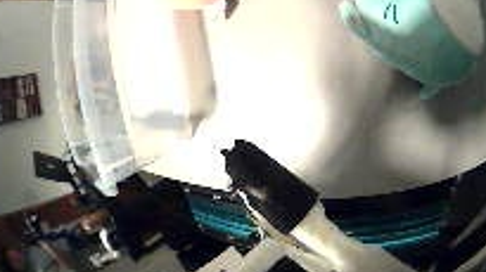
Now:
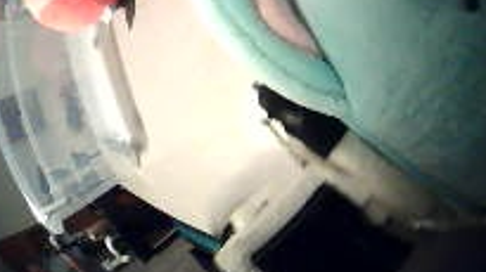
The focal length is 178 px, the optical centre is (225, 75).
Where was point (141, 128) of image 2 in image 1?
[212, 98]
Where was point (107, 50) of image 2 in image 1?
[188, 33]
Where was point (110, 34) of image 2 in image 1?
[198, 20]
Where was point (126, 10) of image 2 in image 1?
[227, 4]
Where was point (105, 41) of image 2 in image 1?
[186, 26]
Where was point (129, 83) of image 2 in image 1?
[210, 60]
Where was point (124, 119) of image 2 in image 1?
[190, 93]
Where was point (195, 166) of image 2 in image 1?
[267, 122]
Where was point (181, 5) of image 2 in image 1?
[283, 9]
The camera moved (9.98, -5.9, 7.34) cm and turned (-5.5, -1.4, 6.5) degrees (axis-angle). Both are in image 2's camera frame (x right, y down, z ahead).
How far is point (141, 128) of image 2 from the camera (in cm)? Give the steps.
In image 1: (212, 98)
Lens distortion: too large to triangulate
Depth ≈ 22.0 cm
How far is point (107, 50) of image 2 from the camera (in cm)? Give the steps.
In image 1: (188, 33)
Lens distortion: too large to triangulate
Depth ≈ 22.7 cm
